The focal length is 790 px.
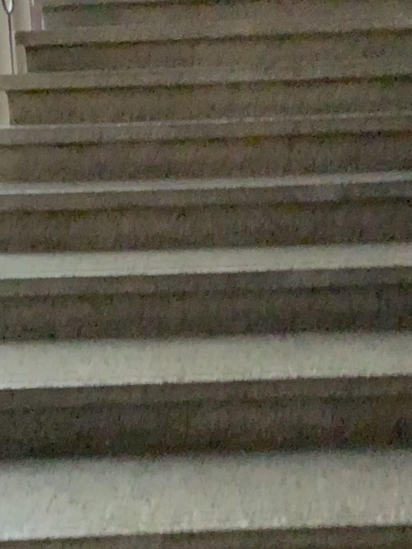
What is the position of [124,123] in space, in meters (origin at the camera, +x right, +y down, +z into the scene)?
(-0.25, -0.46, 2.48)

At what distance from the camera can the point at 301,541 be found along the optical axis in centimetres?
130

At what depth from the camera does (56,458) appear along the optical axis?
1607 mm

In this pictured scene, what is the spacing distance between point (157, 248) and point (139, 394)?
609 millimetres

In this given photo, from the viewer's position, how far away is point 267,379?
1.59 m

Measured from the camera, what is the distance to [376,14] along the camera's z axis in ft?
10.1

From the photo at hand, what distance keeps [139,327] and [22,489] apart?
511 millimetres

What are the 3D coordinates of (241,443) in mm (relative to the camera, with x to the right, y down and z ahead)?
(71, 346, 1601)

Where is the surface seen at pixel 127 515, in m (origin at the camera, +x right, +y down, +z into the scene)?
(-0.14, 0.42, 1.36)

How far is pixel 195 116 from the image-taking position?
2.51m

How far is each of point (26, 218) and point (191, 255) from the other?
1.61 ft

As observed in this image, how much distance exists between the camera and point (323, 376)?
1.60m

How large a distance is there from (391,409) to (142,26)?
206 cm

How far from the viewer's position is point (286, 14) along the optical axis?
3.12 m

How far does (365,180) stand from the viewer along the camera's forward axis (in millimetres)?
2150

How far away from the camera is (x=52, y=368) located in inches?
65.4
